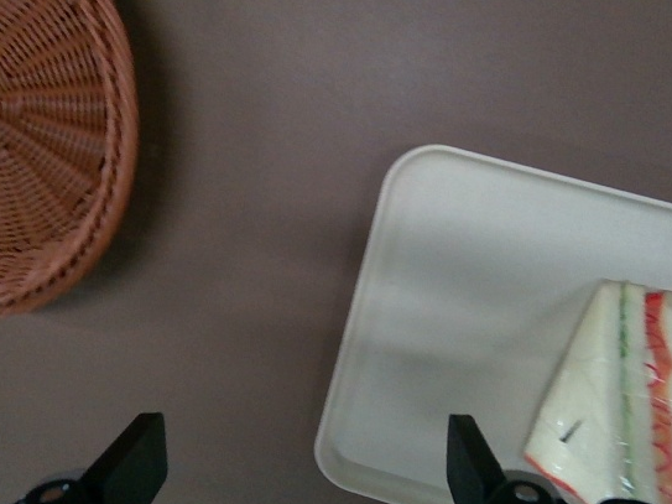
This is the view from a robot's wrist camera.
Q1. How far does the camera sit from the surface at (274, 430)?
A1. approx. 37.7 cm

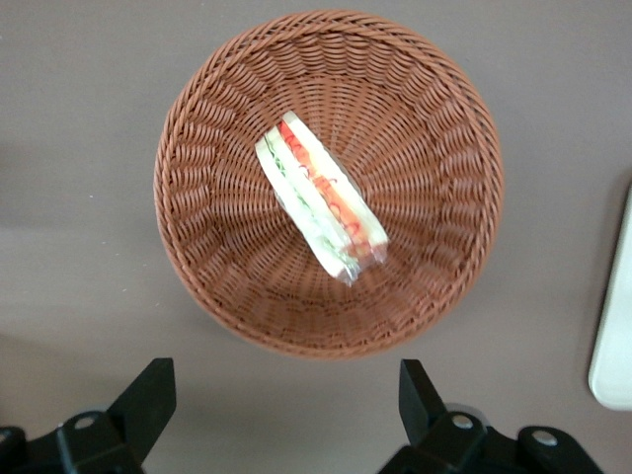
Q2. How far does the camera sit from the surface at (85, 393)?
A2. approx. 42.3 cm

